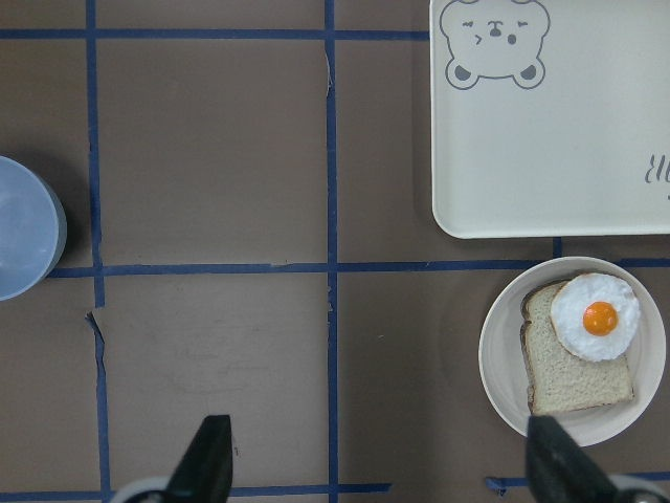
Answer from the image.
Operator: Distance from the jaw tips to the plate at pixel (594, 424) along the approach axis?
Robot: 33.4 centimetres
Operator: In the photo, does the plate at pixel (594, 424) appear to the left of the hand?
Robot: no
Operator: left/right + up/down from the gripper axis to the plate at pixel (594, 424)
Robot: right 25.4 centimetres, down 16.1 centimetres
